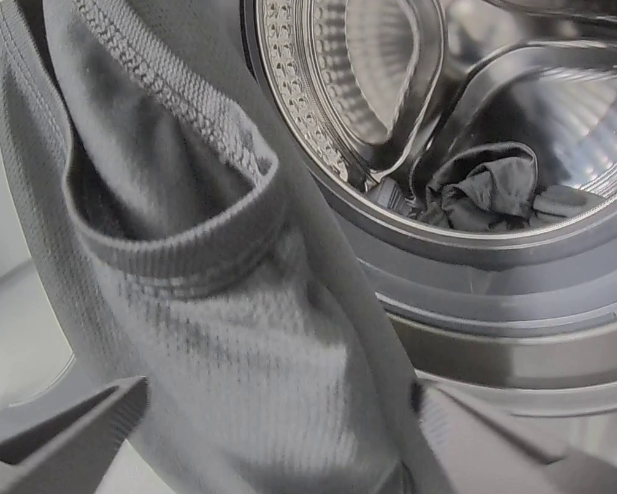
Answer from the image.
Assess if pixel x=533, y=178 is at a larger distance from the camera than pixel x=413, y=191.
nope
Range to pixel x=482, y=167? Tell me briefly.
I'd say 29 centimetres.
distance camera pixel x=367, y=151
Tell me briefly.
Estimated at 47 centimetres.
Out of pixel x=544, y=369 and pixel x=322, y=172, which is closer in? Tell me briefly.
Pixel x=544, y=369 is closest.
